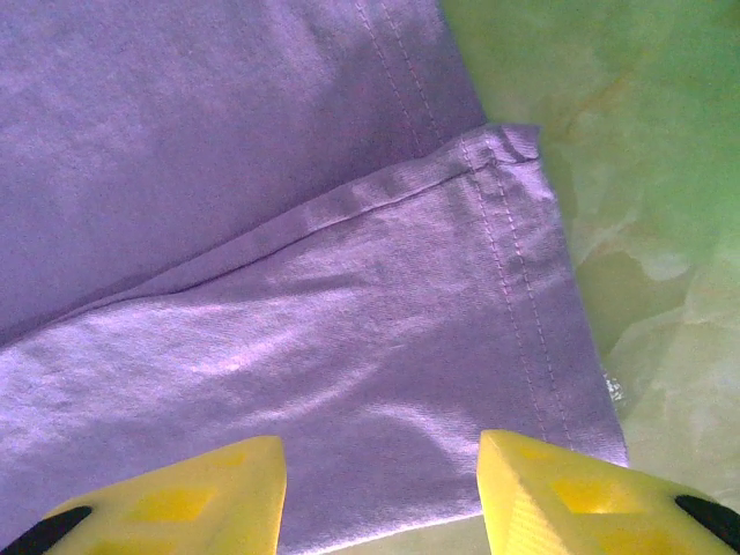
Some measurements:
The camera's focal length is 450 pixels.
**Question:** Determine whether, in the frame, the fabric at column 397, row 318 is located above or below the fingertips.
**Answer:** Above.

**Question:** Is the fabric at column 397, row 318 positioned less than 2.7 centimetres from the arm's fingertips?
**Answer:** No.

